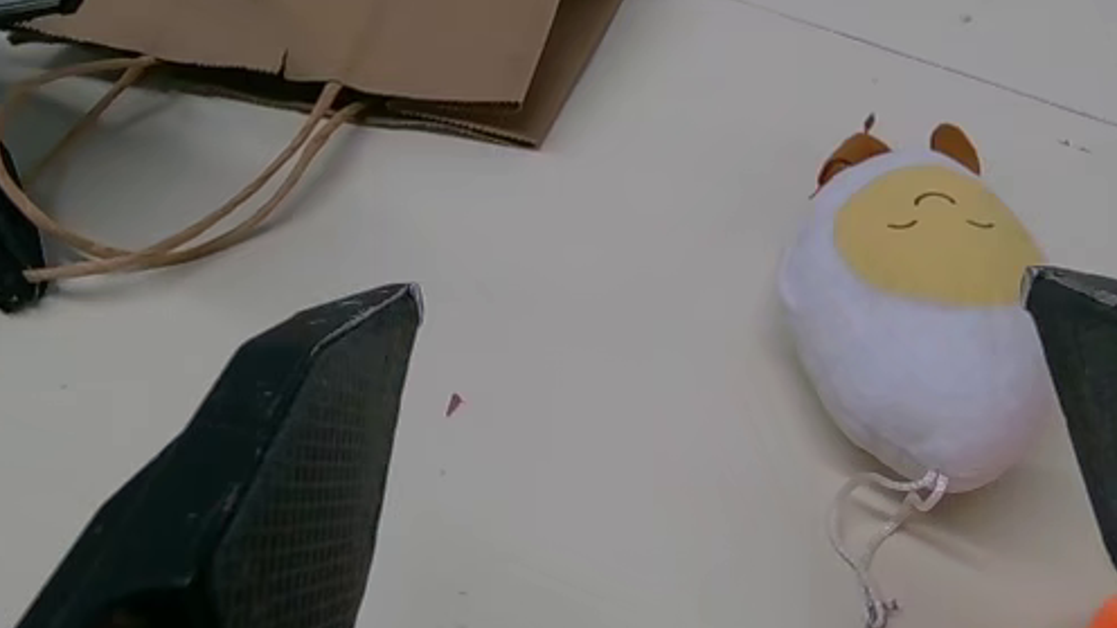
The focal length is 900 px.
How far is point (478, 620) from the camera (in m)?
0.182
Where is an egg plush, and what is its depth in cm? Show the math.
Position in the image: (901, 277)
Edges: (811, 378), (1030, 236)
Span in the image = sqrt((1030 - 811)^2 + (378 - 236)^2) = 261 px
Physical span: about 5.9 cm
Distance = focal length * physical span / span in the image = 900 * 5.9 / 261 = 20.3 cm
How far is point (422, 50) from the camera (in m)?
0.309
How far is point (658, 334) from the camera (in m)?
0.241
